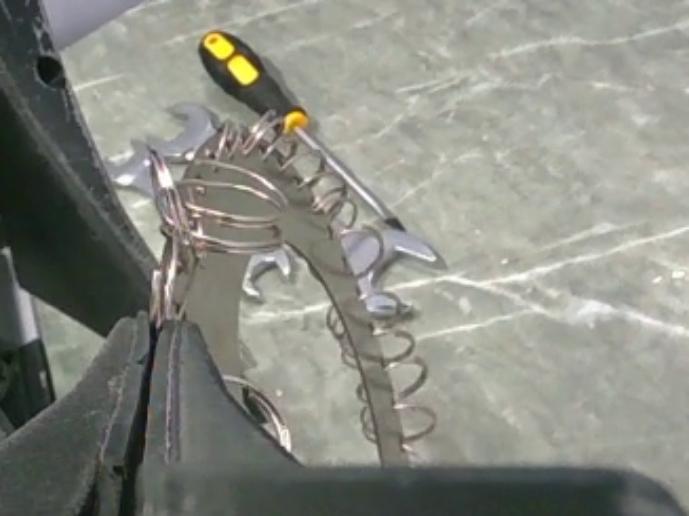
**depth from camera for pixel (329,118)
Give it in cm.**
The depth is 54.3 cm.

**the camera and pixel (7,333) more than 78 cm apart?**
No

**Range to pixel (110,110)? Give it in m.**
Looks like 0.609 m.

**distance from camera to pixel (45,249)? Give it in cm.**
Its depth is about 22.4 cm.

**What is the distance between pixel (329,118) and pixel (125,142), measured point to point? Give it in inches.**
That's roughly 5.6 in.

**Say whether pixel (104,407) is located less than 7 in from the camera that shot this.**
Yes

